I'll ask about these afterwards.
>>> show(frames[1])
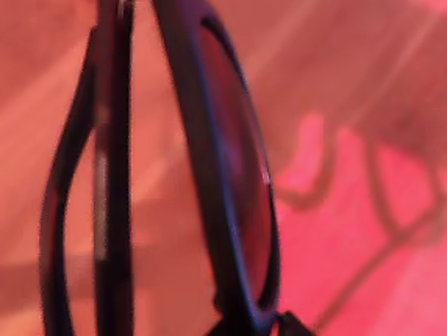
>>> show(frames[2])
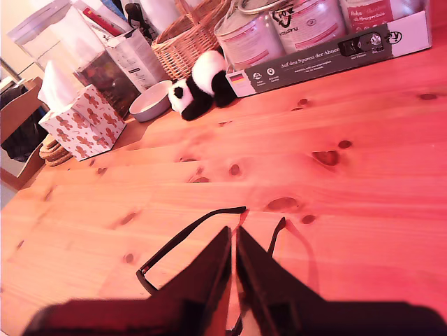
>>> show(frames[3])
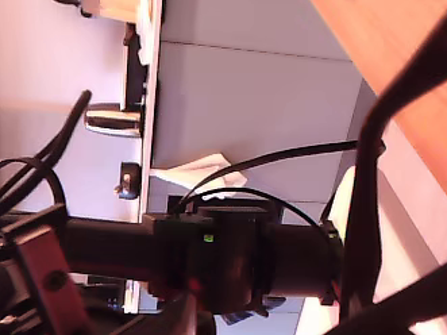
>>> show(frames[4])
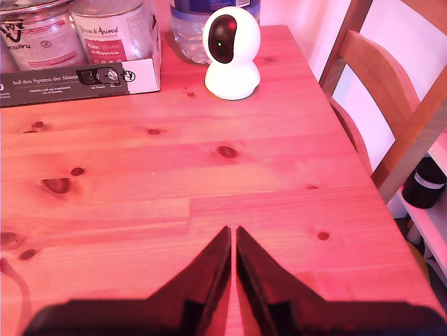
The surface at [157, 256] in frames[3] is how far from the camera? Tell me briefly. 48.1 cm.
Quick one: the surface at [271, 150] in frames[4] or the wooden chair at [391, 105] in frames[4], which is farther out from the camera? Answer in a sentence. I think the wooden chair at [391, 105] in frames[4].
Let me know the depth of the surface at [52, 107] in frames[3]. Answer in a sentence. I'd estimate 273.0 cm.
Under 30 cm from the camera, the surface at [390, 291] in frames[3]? no
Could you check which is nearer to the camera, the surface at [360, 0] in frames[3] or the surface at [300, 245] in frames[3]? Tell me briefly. The surface at [300, 245] in frames[3], it seems.
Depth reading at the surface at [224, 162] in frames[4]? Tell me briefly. Estimated at 38.3 cm.
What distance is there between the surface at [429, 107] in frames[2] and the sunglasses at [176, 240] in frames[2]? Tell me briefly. Just about 34.2 cm.
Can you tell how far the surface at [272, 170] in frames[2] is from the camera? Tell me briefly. Roughly 41.6 cm.
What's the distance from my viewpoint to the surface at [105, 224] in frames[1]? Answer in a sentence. I'd estimate 12.6 cm.
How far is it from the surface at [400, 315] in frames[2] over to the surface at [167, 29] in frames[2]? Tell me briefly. approx 79.6 cm
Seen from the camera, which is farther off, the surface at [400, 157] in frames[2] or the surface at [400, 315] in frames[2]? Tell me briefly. Probably the surface at [400, 157] in frames[2].
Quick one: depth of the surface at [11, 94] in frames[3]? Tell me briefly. Depth: 270.1 cm.
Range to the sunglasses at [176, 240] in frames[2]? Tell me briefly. Roughly 41.4 cm from the viewpoint.
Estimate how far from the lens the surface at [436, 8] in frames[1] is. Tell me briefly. Looks like 31.3 cm.
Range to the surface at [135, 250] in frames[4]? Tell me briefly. Roughly 30.0 cm.
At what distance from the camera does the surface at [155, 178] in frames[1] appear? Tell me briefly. 23.4 cm or so.
